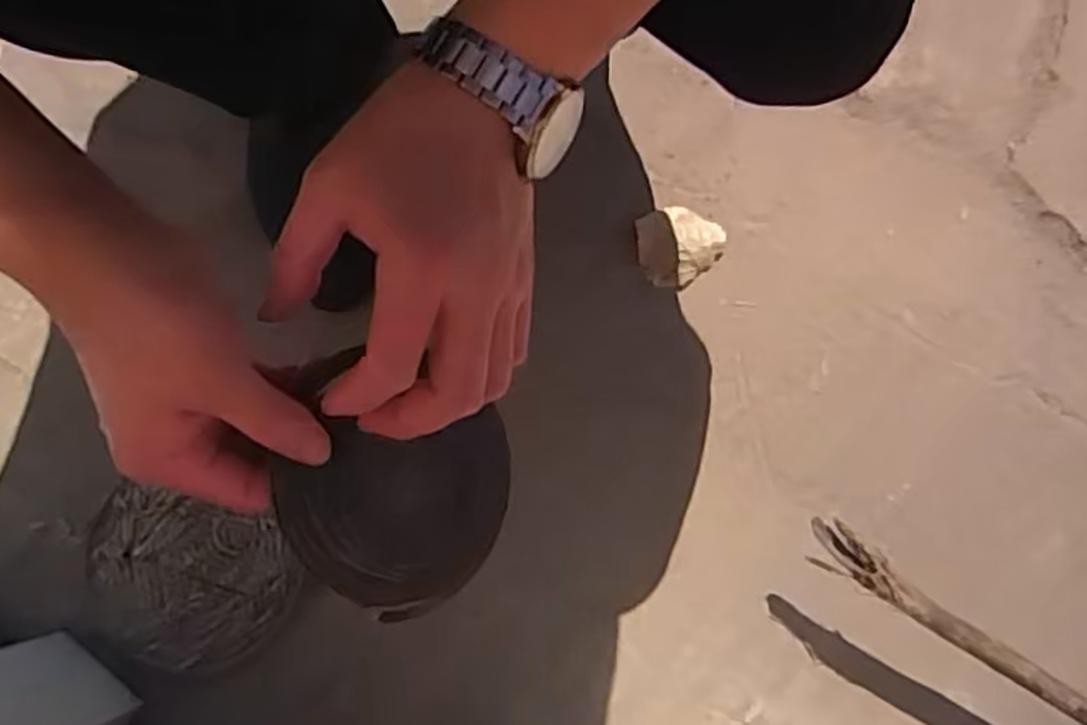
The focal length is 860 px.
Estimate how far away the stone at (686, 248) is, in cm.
68.1
